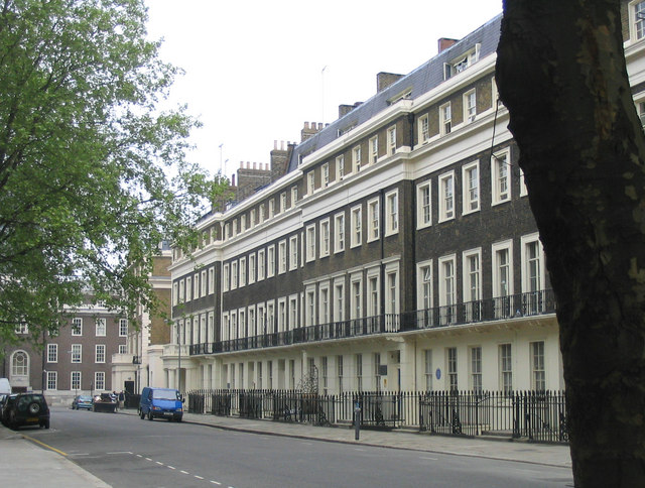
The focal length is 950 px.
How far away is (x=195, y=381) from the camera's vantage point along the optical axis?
7712 cm

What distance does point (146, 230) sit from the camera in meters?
34.4

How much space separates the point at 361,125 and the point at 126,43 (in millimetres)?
14830

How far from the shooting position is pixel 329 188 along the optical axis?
4975cm

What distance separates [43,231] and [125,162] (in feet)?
15.5

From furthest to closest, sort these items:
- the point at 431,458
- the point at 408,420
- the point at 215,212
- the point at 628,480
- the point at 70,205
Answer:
the point at 215,212 → the point at 408,420 → the point at 70,205 → the point at 431,458 → the point at 628,480

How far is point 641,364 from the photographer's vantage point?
308 cm

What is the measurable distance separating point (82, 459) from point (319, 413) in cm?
2090

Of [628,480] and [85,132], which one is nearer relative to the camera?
[628,480]

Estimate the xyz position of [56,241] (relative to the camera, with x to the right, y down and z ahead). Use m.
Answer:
(-8.61, -0.08, 30.86)

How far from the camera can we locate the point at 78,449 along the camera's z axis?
26625 mm

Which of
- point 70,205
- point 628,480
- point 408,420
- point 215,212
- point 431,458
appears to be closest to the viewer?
point 628,480

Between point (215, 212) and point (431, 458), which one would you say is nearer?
point (431, 458)

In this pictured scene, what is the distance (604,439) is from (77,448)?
2575 centimetres

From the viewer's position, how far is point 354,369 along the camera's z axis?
1843 inches

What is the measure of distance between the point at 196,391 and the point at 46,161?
37.6 meters

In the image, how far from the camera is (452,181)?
1540 inches

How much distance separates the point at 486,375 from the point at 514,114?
109 ft

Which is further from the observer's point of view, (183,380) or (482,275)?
(183,380)

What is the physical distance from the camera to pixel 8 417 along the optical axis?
1623 inches

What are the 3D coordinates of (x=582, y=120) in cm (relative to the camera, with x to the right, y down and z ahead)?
(87, -41, 319)

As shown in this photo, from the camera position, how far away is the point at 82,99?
33.2 m

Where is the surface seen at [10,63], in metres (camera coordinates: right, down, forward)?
(-10.20, -5.91, 31.12)
